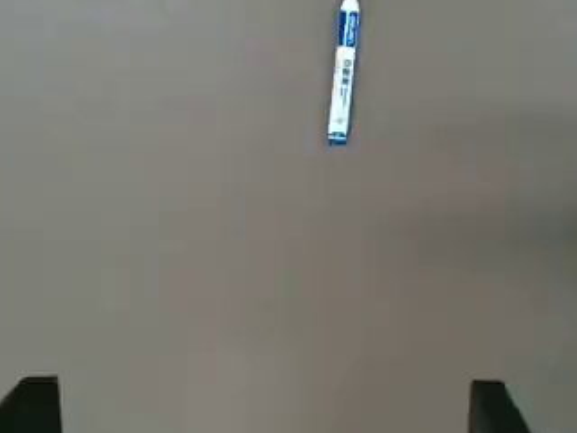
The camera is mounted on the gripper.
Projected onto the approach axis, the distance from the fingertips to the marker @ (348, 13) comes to 422 mm.
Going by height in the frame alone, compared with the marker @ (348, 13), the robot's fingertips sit lower.
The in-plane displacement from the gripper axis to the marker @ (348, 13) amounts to 35 mm right and 118 mm up.
